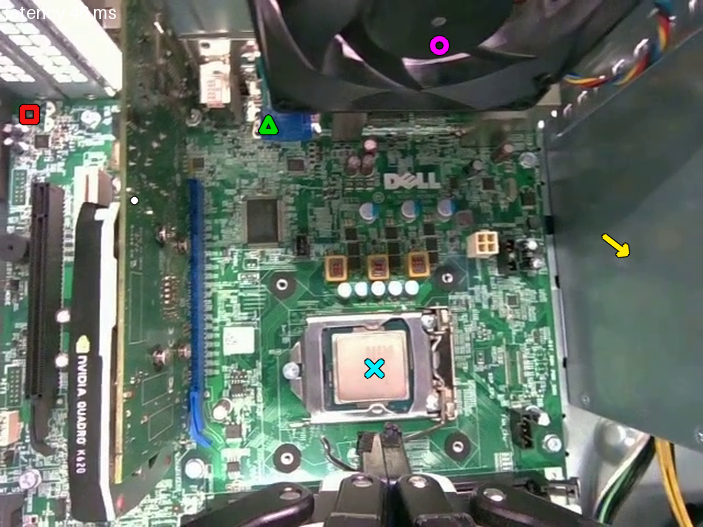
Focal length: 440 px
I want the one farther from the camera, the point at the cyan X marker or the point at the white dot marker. Of the point at the cyan X marker and the point at the white dot marker, the more distant from the viewpoint is the point at the cyan X marker.
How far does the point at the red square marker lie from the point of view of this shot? The distance from the camera to the point at the red square marker comes out to 0.196m.
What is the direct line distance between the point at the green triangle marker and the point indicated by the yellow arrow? From the point at the green triangle marker to the point indicated by the yellow arrow it is 0.154m.
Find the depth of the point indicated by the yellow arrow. From the lens, the point indicated by the yellow arrow is about 0.166m away.
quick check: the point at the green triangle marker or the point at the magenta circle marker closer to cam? Of the point at the green triangle marker and the point at the magenta circle marker, the shallower in depth is the point at the magenta circle marker.
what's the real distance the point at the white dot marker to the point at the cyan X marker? Taking depth into account, the point at the white dot marker and the point at the cyan X marker are 0.115m apart.
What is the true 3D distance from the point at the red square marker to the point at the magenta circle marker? The estimated distance from the point at the magenta circle marker to the point at the red square marker is 0.188m.
